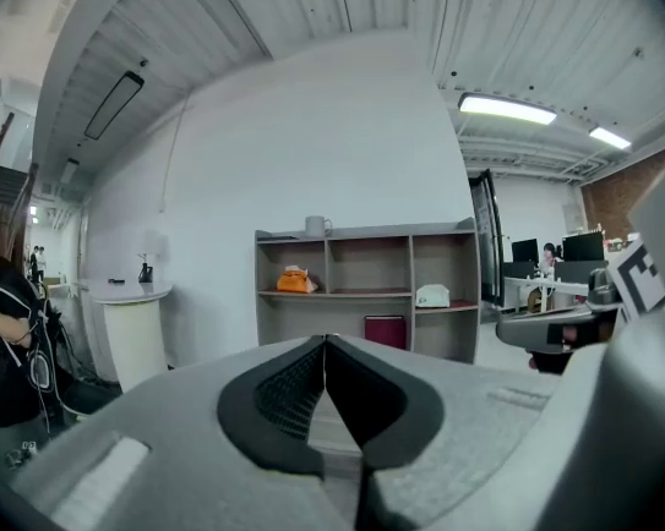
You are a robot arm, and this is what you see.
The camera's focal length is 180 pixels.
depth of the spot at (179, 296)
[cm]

Roughly 102.9 cm

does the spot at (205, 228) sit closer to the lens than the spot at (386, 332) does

No

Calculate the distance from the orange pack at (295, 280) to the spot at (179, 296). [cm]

Roughly 92.9 cm

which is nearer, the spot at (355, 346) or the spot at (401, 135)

The spot at (355, 346)

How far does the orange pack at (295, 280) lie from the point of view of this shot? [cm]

Roughly 74.9 cm

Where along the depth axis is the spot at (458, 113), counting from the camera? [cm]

Roughly 138.6 cm

